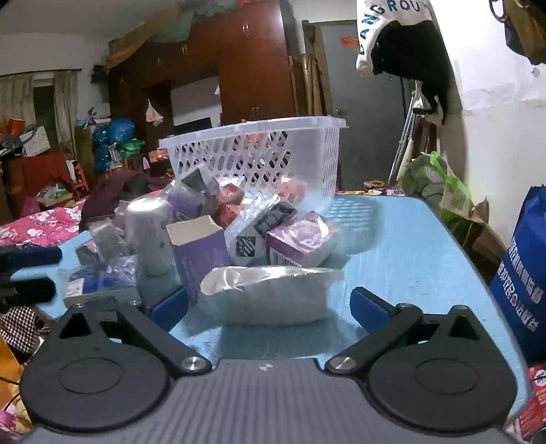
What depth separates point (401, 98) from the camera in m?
2.095

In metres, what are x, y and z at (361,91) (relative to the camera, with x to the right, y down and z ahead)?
(0.925, -1.390, 2.187)

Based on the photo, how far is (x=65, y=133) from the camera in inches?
100.73

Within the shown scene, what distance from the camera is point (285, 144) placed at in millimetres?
289

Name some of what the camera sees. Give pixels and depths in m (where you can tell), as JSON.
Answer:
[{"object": "grey roll", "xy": [150, 236], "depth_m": 0.206}, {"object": "table", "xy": [410, 246], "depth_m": 0.231}, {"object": "white plastic-wrapped packet", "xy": [273, 297], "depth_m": 0.142}, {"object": "open purple box", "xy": [201, 253], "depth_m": 0.174}, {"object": "blue bag", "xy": [522, 273]}, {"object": "basket", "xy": [259, 150], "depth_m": 0.305}]

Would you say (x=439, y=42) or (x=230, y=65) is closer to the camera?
(x=439, y=42)

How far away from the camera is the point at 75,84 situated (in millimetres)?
2497

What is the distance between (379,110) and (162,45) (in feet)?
8.688

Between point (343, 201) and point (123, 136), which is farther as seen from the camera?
point (123, 136)

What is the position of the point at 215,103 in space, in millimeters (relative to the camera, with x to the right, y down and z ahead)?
(-684, -1566, 2875)

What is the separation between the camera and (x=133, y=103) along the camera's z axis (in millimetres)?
2754

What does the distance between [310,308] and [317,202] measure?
194 mm

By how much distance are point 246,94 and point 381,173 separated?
1590mm

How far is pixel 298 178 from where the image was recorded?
1.005 ft

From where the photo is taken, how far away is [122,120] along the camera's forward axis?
2.672 metres

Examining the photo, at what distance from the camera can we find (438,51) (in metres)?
0.784

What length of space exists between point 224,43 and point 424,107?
212.5 centimetres

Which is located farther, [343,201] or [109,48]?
[109,48]
